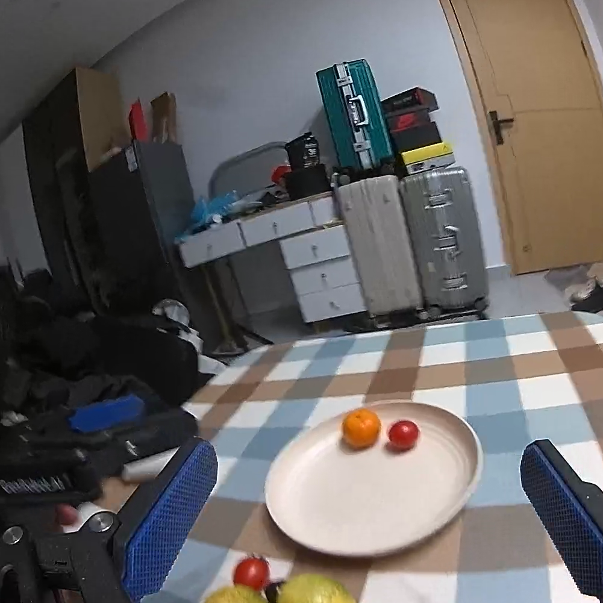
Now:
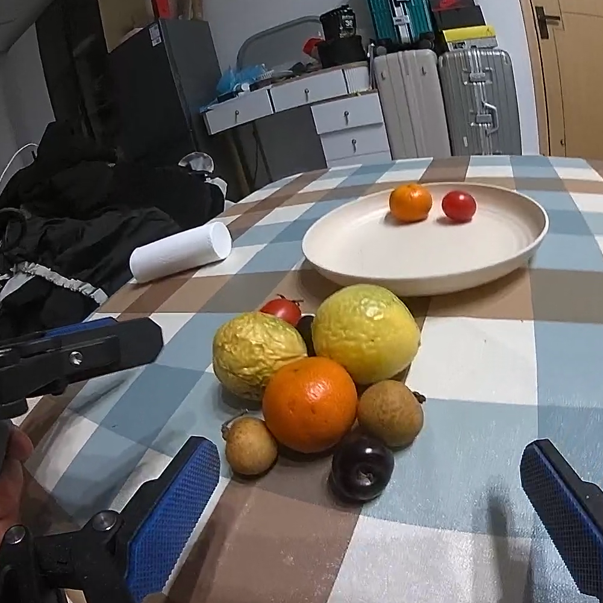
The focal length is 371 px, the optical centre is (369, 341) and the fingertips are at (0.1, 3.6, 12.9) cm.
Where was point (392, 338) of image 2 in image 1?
out of view
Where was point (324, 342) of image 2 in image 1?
out of view
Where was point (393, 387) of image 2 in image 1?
out of view
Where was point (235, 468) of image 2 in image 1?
out of view
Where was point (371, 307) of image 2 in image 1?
[317, 601]
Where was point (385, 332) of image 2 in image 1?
out of view
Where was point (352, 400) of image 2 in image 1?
out of view
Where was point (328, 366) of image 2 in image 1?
out of view
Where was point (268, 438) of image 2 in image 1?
out of view
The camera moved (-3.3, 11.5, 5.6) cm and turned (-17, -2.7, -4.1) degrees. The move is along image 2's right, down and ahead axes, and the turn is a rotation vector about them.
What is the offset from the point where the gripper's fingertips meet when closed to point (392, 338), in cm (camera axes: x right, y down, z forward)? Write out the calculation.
In image 1: out of view, so can't triangulate
Estimated depth: about 17.3 cm
Right of the camera = (x - centre x) * depth / focal length = (392 - 369) * 17.3 / 371 = 1.1 cm
Down from the camera = (y - centre y) * depth / focal length = (338 - 341) * 17.3 / 371 = -0.1 cm
From the fingertips = (right, down, depth) - fingertips = (1.1, -0.1, 17.3) - (0.1, 3.6, 12.9) = (1.0, -3.7, 4.4) cm
Is that point where the fingertips would close? no
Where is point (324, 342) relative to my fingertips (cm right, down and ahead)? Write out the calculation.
In image 1: out of view, so can't triangulate
Estimated depth: about 17.8 cm
Right of the camera = (x - centre x) * depth / focal length = (324 - 369) * 17.8 / 371 = -2.2 cm
Down from the camera = (y - centre y) * depth / focal length = (342 - 341) * 17.8 / 371 = 0.0 cm
From the fingertips = (right, down, depth) - fingertips = (-2.2, 0.0, 17.8) - (0.1, 3.6, 12.9) = (-2.3, -3.6, 4.9) cm
Is that point where the fingertips would close? no
